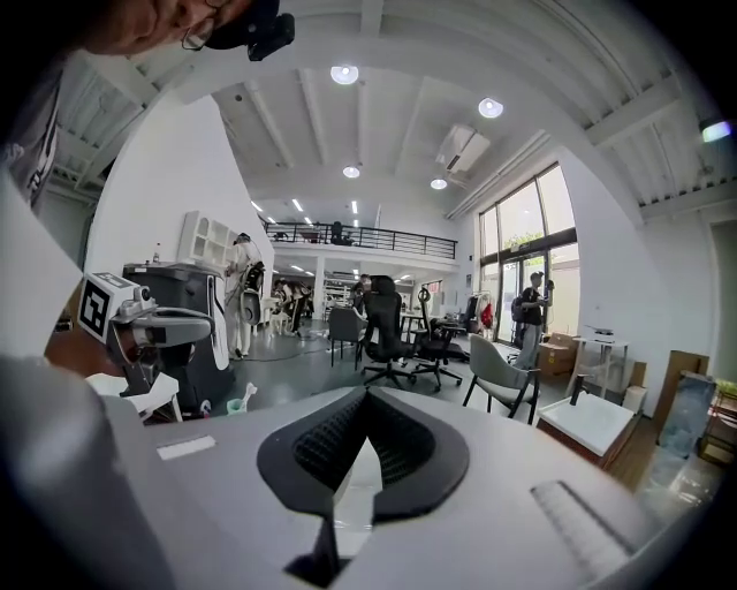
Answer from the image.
> How far back from the lens is the point at (439,229)?
(A) 12.79 m
(B) 6.27 m
B
> Judging from the image, how far is the point at (439,229) from the point at (447,262)?
(A) 1.35 m
(B) 2.62 m
A
> Please compute the straight-line distance between the point at (489,334) and the point at (392,153).
(A) 11.47 m
(B) 6.59 m
B
